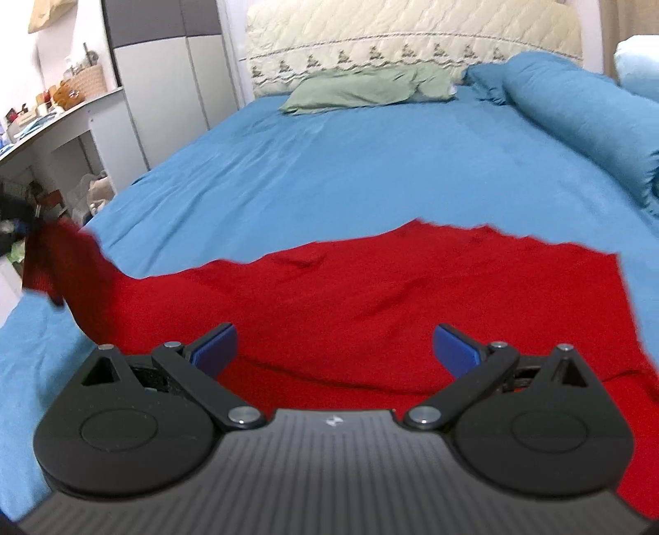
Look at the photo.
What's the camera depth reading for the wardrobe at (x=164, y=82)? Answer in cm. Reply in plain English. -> The camera is separated from the wardrobe at (x=164, y=82) by 95.0 centimetres.
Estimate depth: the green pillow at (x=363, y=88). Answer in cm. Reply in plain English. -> The camera's distance to the green pillow at (x=363, y=88) comes out to 98.4 centimetres.
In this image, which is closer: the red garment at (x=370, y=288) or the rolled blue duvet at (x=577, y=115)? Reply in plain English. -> Weighing the red garment at (x=370, y=288) against the rolled blue duvet at (x=577, y=115) for camera distance, the nearer is the red garment.
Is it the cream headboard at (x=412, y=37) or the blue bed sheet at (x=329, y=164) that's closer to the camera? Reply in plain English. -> Of the two, the cream headboard at (x=412, y=37) and the blue bed sheet at (x=329, y=164), the one nearest the camera is the blue bed sheet.
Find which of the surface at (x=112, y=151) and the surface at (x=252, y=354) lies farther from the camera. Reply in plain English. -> Of the surface at (x=112, y=151) and the surface at (x=252, y=354), the more distant from the viewpoint is the surface at (x=112, y=151).
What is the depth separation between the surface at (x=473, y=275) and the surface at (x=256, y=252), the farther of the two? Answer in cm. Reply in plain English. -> Taking the surface at (x=473, y=275) as the reference, the surface at (x=256, y=252) is farther away by 9.5 centimetres.
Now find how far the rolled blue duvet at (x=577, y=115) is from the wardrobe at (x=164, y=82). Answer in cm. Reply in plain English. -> Measured in 3D, the distance from the wardrobe at (x=164, y=82) to the rolled blue duvet at (x=577, y=115) is 137.7 centimetres.
